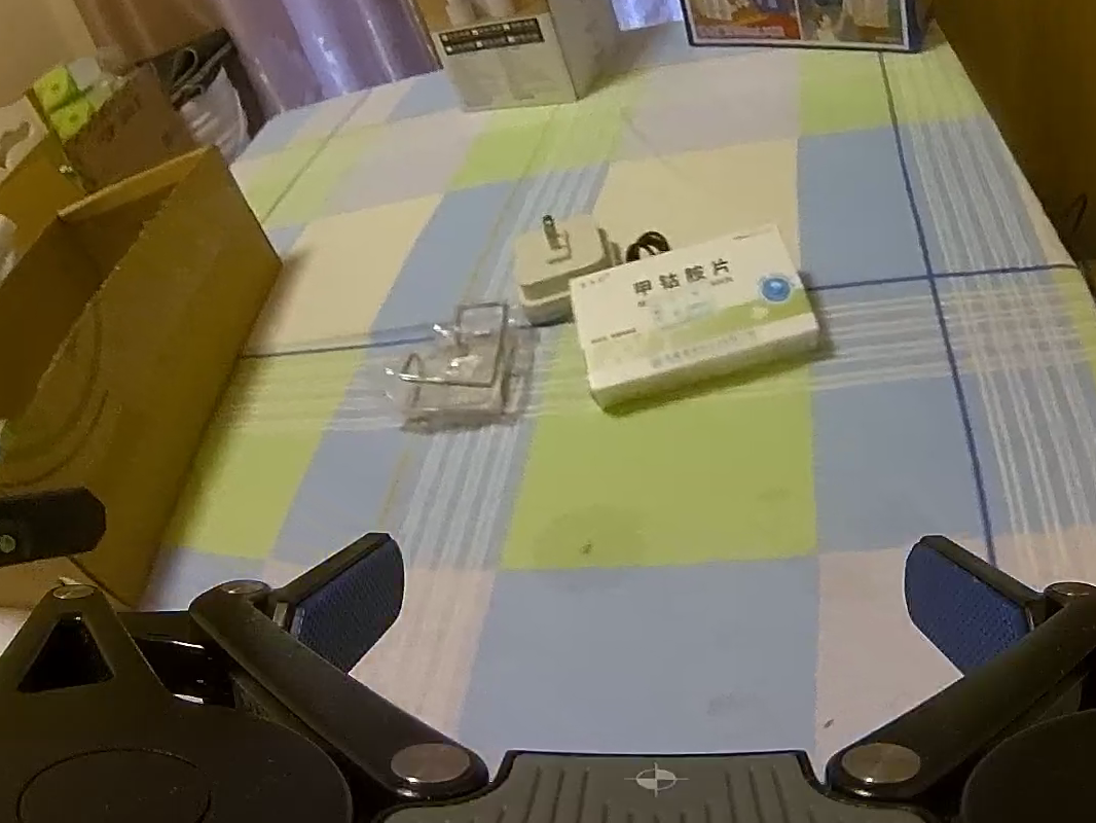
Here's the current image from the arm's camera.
I'm trying to figure out which is smaller in real life, the white product carton located at (514,1) or the white medicine box located at (704,315). Which is it? -> the white medicine box
Looking at this image, is the white product carton located at (514,1) placed to the right or the left of the open cardboard box located at (144,305)? -> right
Is the white product carton located at (514,1) a place that the white medicine box located at (704,315) reaches by moving closer to the camera or farther from the camera? -> farther
If the robot picked up the white plug adapter, which way would it have to carry it in the image to reach the white product carton located at (514,1), down or up? -> up
In the frame, is the white product carton located at (514,1) to the right or to the left of the white medicine box located at (704,315)? -> left
Would carrying the open cardboard box located at (144,305) to the white product carton located at (514,1) move it farther from the camera or closer to the camera? -> farther
Please state how far the white plug adapter located at (560,263) has to travel left/right, up/down and forward/back, in directions relative to the camera, to get to the white medicine box located at (704,315). Use centimetres. -> right by 8.3cm, down by 3.5cm, back by 6.4cm
From the white product carton located at (514,1), is the open cardboard box located at (144,305) down or up in the frame? -> down
